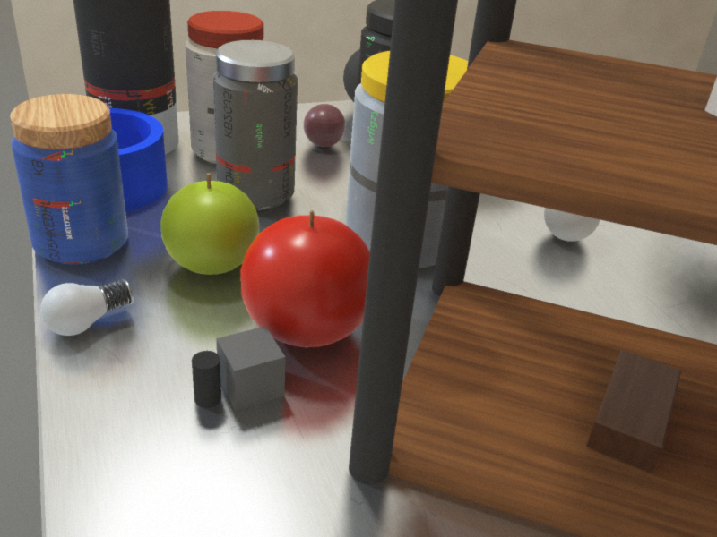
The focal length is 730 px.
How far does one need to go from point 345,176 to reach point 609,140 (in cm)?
36.5

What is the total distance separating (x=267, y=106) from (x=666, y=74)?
27.3 centimetres

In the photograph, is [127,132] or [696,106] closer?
[696,106]

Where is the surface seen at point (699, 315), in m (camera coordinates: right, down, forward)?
(0.237, 0.033, 0.509)

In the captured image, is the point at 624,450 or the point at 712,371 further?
the point at 712,371

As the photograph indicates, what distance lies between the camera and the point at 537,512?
1.151 ft

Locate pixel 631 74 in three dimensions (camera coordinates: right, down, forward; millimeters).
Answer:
(140, -100, 376)

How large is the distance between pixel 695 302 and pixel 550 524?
0.247 metres

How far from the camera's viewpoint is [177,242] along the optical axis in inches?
18.63

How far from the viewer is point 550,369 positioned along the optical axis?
0.434 metres

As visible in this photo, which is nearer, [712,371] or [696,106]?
[696,106]

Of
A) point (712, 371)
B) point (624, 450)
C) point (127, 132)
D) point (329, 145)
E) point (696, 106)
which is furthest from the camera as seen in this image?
point (329, 145)

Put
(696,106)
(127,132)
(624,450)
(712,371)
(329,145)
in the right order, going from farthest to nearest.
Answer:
1. (329,145)
2. (127,132)
3. (712,371)
4. (624,450)
5. (696,106)

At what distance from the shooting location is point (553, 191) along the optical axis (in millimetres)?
265

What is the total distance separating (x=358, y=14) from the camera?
42.49 inches

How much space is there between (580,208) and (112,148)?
326 mm

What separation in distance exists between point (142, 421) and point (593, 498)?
233mm

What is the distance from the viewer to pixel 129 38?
1.919 feet

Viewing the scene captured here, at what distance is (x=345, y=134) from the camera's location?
28.43 inches

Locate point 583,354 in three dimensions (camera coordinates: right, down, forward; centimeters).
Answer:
(13.8, 5.3, 44.7)

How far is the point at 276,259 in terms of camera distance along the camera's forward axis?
408mm

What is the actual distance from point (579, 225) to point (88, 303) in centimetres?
35.4

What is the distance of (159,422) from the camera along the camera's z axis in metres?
0.389
